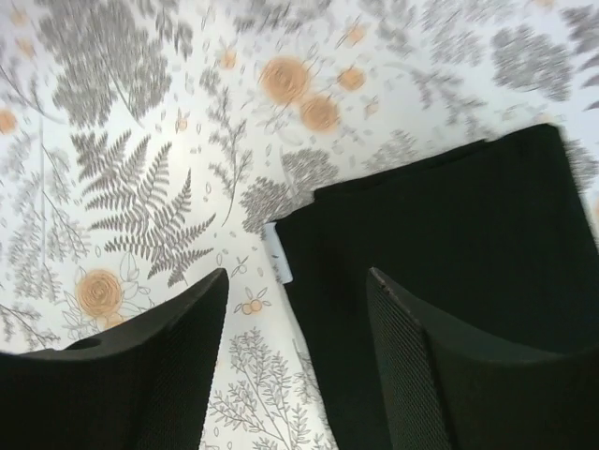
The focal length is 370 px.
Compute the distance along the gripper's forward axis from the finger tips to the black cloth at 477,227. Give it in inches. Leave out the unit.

4.1

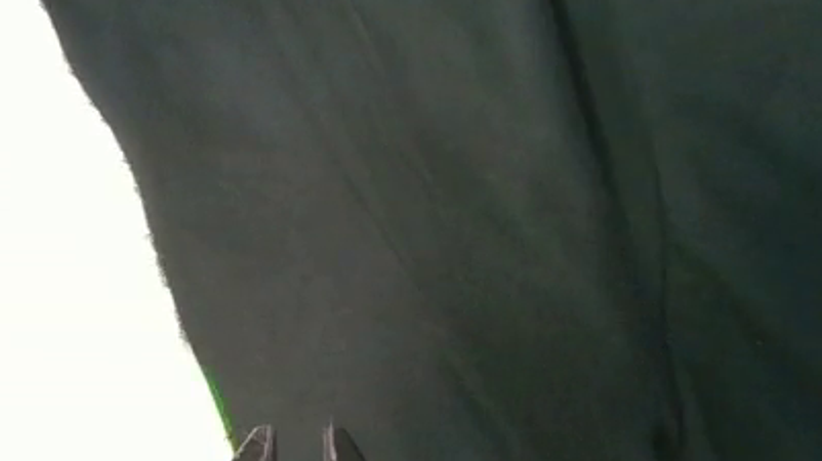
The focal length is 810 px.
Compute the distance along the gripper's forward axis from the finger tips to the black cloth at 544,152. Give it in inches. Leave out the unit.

2.8

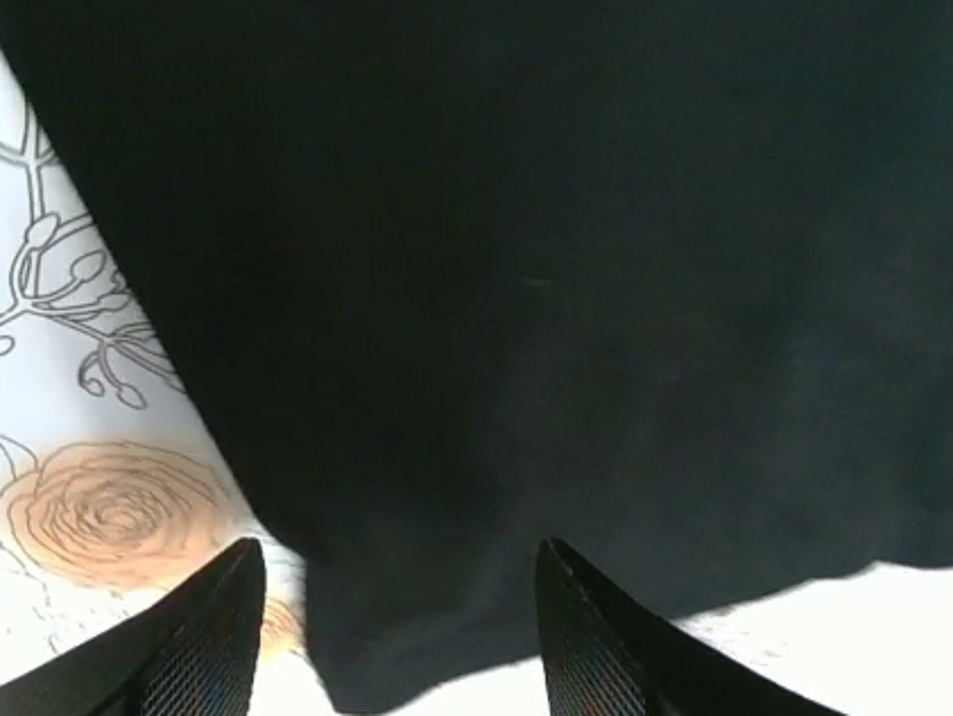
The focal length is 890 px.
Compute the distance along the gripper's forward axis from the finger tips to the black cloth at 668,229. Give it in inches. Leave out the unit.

0.9

